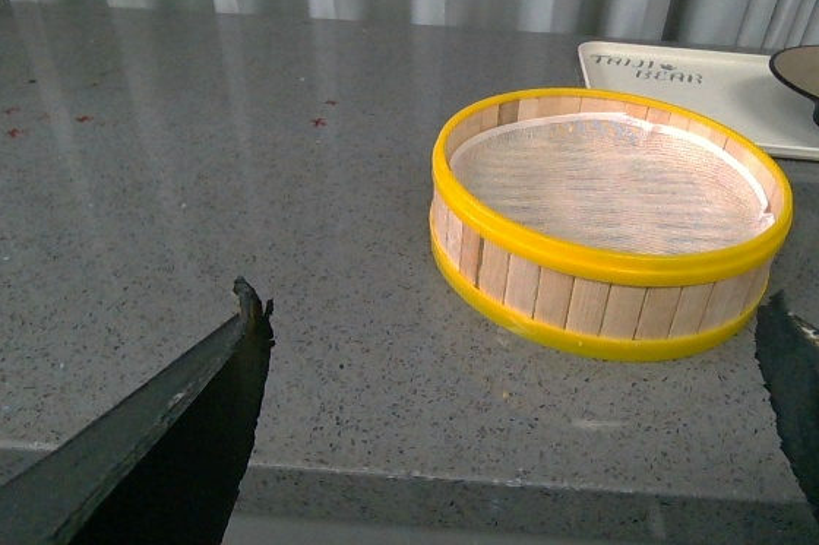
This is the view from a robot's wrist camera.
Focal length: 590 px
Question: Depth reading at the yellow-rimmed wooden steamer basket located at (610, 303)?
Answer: I'd estimate 284 mm.

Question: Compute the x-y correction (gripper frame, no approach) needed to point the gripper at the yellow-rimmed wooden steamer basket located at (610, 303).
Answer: The gripper should go 67 mm to the right and 114 mm down.

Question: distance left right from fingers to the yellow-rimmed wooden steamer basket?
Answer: Close to 67 mm to the right.

